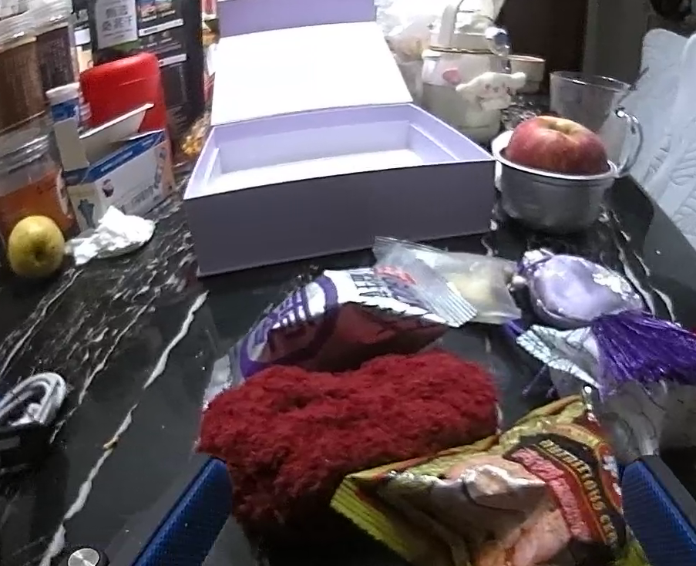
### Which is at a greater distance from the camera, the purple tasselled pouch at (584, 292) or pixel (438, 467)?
Measured from the camera, the farther of the purple tasselled pouch at (584, 292) and pixel (438, 467) is the purple tasselled pouch at (584, 292).

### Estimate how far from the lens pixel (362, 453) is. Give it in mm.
The z-distance from the camera to pixel (362, 453) is 134 mm.

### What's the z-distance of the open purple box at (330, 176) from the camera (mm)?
Along the camera's viewing axis, the open purple box at (330, 176) is 309 mm out.

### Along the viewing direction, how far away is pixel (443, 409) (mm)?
The depth at pixel (443, 409) is 147 mm.

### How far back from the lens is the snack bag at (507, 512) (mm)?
The distance between the camera and the snack bag at (507, 512) comes out to 114 mm.

